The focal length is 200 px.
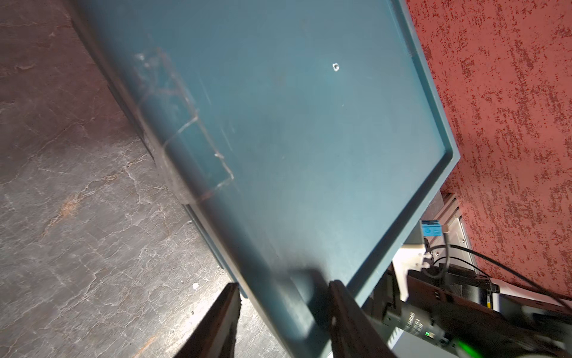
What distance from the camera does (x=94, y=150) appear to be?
0.23 metres

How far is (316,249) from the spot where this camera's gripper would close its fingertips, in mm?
24

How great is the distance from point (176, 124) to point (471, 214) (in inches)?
32.50

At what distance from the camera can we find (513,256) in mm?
571

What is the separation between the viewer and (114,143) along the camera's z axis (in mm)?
238

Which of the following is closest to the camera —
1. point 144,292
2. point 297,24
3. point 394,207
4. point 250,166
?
point 250,166

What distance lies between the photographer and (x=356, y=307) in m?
0.07

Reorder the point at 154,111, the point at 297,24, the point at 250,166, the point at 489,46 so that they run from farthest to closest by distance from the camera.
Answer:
the point at 489,46, the point at 297,24, the point at 250,166, the point at 154,111

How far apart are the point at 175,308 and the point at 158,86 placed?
11.05 inches

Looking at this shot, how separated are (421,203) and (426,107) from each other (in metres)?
0.08

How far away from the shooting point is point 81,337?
0.21 metres

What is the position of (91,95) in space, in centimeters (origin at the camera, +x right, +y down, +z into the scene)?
(-22.4, -8.9, 23.1)

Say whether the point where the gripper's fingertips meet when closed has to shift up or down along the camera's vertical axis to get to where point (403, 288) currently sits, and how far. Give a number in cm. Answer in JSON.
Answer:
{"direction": "down", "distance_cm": 7.0}

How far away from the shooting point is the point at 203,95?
0.07 metres

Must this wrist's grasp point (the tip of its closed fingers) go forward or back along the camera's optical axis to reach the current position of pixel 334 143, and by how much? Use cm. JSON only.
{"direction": "forward", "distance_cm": 1.7}

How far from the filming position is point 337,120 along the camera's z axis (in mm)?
115

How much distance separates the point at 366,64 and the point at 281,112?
0.266 ft

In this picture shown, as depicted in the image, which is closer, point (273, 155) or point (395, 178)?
point (273, 155)

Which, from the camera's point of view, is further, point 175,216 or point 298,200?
point 175,216

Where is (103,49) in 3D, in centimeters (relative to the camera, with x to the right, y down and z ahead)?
(-5.4, -3.6, 6.0)

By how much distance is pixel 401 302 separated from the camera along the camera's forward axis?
0.22 metres

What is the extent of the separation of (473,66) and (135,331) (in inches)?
31.39

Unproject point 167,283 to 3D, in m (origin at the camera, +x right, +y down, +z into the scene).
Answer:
(-0.147, 0.125, 0.251)

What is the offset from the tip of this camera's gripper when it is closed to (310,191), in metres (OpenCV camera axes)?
(0.013, -0.044, 0.006)

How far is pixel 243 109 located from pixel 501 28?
653 mm

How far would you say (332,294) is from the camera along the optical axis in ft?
0.28

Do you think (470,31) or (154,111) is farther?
(470,31)
